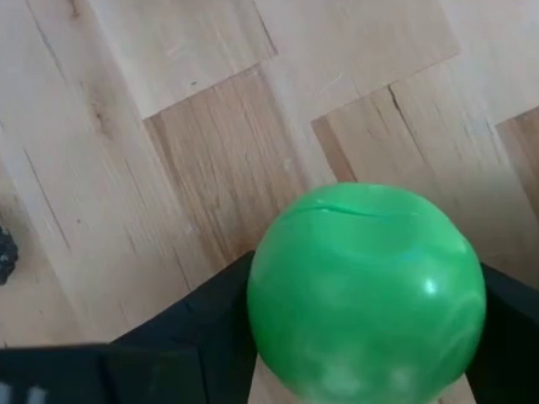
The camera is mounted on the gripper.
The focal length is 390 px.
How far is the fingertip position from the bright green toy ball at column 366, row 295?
It's 40 millimeters.
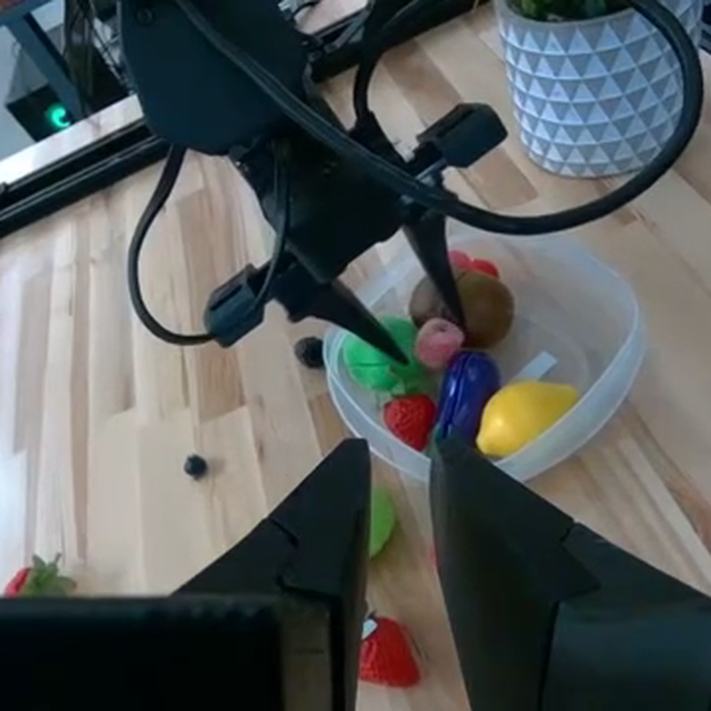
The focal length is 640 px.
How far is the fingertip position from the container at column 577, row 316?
It's 338 millimeters.
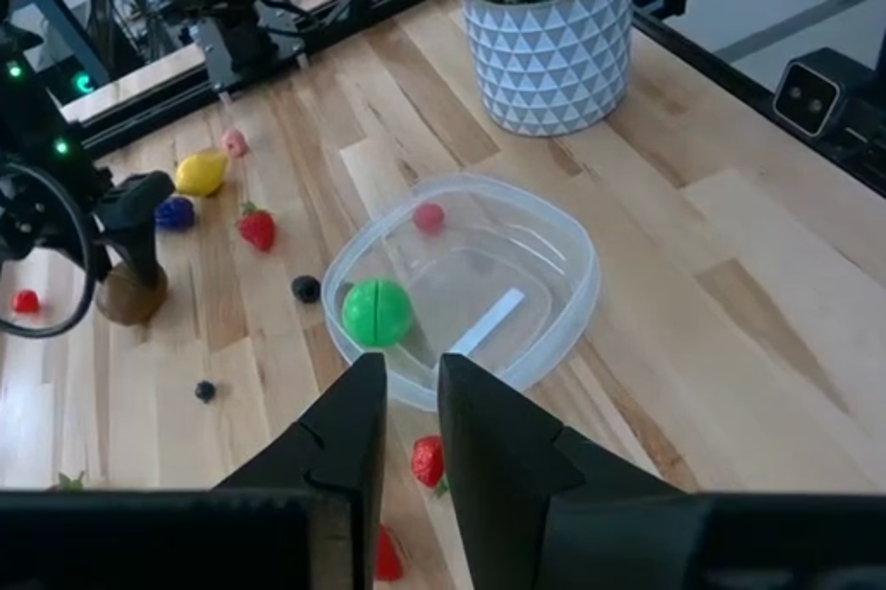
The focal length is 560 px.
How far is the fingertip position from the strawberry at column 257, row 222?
It's 416 millimeters.
